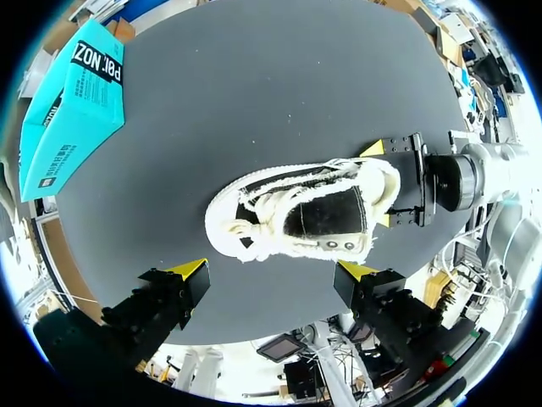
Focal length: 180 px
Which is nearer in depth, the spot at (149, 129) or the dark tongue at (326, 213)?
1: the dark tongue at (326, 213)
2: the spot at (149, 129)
1
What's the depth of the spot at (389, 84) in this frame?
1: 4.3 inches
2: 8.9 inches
2
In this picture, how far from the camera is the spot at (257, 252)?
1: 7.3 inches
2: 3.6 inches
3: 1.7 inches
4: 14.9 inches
1
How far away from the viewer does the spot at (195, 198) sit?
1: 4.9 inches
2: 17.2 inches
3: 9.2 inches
3
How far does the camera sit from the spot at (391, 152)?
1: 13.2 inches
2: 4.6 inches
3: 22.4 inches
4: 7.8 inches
4
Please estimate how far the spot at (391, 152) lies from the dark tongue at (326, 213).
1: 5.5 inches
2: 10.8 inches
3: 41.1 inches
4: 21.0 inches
1
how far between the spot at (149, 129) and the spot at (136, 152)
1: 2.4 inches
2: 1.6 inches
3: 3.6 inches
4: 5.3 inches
2
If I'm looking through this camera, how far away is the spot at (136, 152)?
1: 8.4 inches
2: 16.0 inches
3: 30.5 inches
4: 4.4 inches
1
